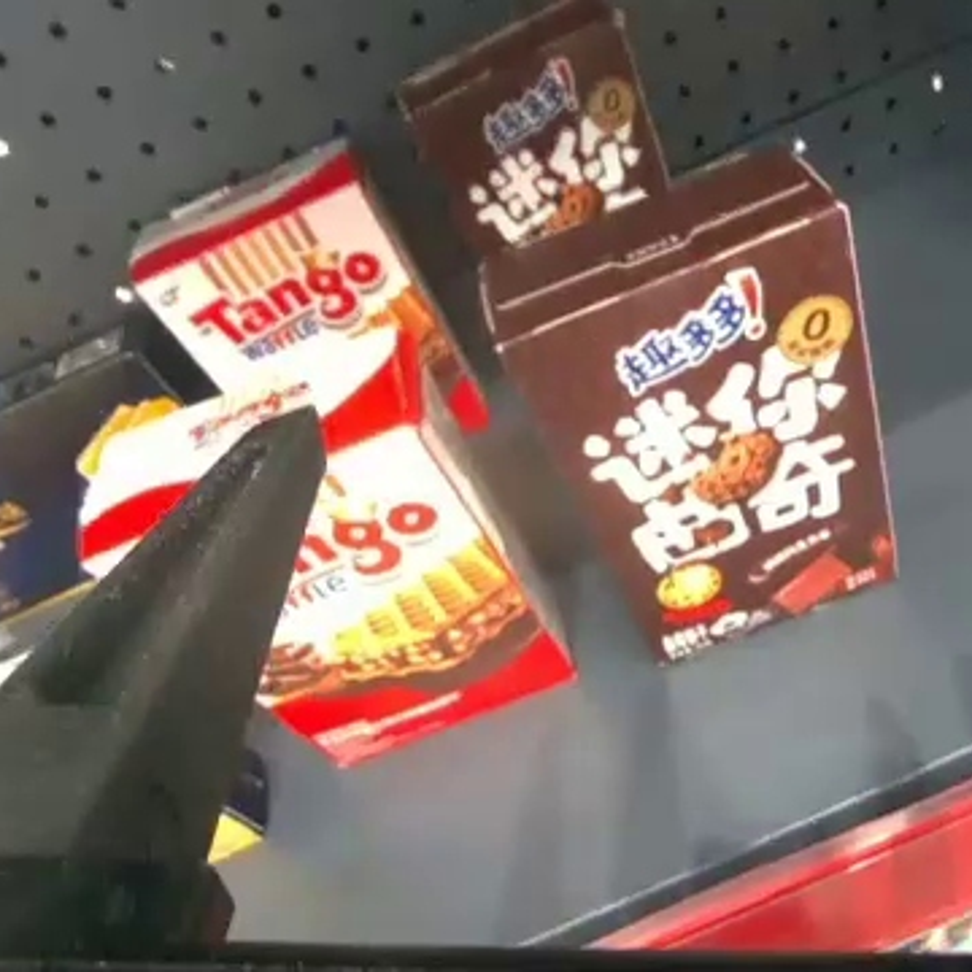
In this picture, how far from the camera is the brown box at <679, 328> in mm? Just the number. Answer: 218
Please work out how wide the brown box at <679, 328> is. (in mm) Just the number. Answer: 87
